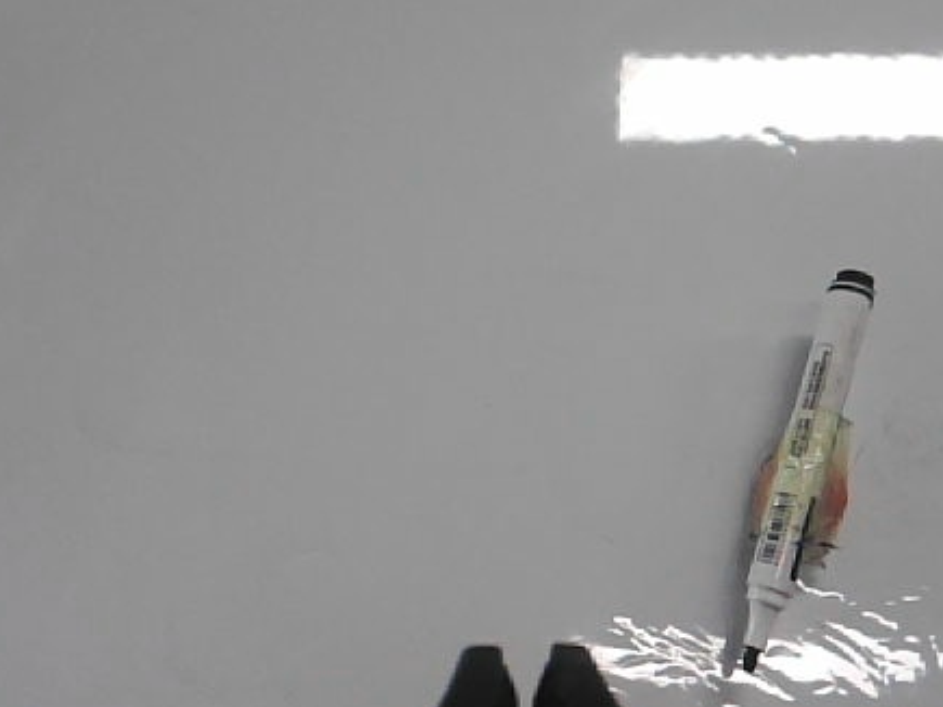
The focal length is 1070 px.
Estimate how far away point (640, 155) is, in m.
0.405
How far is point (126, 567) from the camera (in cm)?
35.4
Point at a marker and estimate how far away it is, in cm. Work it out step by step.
Location: (803, 499)
Edges: (767, 636), (858, 272)
Size in pixels = sqrt((858 - 767)^2 + (636 - 272)^2) = 375 px
Actual size ≈ 12.3 cm
Depth = focal length * actual size / size in pixels = 1070 * 12.3 / 375 = 35.1 cm
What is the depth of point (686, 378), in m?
0.379
